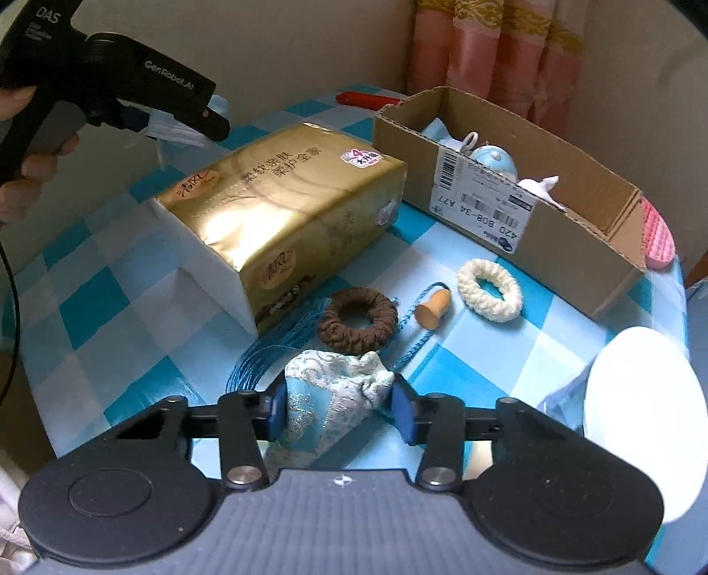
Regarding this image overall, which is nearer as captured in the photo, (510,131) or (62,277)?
(62,277)

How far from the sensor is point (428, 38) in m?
0.444

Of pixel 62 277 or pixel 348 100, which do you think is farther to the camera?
pixel 348 100

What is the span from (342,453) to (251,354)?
0.074m

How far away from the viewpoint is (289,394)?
0.116 m

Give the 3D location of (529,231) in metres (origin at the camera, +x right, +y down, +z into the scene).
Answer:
(0.128, -0.051, 0.199)

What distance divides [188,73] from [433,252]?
0.659 ft

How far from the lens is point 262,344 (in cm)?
18.2

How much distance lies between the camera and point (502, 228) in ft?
0.705

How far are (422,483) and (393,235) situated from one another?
0.206m

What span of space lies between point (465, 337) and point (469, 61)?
45.7 centimetres

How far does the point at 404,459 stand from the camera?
0.148 meters

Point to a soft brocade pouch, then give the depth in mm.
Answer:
(328, 394), 120 mm

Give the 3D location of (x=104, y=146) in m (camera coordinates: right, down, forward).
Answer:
(-0.242, -0.159, 0.236)

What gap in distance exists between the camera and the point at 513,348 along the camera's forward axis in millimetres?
188

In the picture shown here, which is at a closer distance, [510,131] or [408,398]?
[408,398]

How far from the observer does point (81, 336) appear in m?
0.176

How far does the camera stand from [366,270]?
0.720 feet
